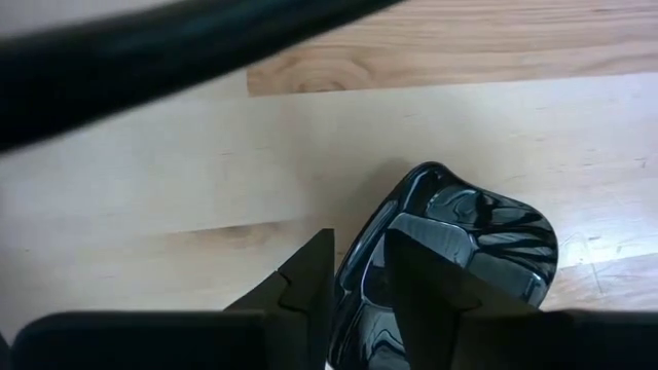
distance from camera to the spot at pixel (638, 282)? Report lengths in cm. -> Approximately 19.3 centimetres.
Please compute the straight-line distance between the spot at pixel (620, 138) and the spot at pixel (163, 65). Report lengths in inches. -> About 7.0 inches, straight-line.
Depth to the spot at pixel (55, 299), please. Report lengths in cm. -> Somewhere near 12.0 centimetres.
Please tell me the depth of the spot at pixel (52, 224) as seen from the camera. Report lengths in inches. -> Somewhere near 4.2 inches.
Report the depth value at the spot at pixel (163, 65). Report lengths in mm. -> Roughly 94 millimetres.
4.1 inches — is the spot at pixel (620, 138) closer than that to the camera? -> No.
